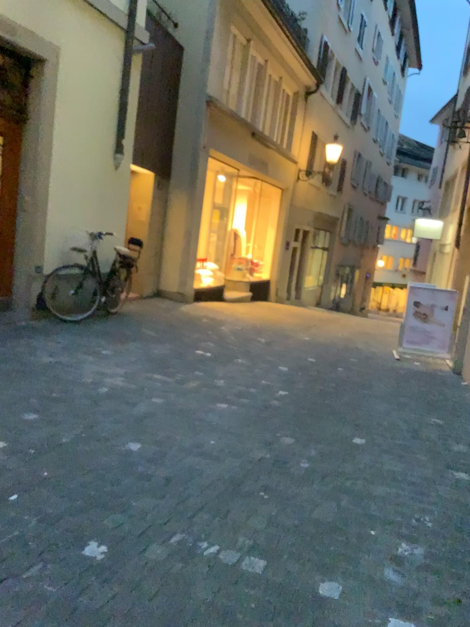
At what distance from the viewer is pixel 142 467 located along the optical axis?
9.40 ft

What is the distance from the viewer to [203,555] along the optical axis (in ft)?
7.02

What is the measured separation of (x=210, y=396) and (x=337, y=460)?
1319mm

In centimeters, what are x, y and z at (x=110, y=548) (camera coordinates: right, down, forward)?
(-50, 98, 213)

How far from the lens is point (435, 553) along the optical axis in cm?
233

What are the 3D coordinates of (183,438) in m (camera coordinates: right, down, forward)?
(-0.32, 0.84, 3.34)

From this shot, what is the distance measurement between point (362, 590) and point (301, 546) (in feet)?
1.06

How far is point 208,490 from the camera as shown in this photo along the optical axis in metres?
2.69

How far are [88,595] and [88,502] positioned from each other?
64 centimetres

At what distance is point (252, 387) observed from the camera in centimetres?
465

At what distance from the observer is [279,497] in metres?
2.69

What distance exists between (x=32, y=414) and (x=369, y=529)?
2.19 metres

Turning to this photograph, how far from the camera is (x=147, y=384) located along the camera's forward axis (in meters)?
4.36

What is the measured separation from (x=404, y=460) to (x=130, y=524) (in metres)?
1.87

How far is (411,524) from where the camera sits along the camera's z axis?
2.56m

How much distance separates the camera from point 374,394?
4875 millimetres

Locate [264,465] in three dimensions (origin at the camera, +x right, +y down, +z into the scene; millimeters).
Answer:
(176, 923, 3059)
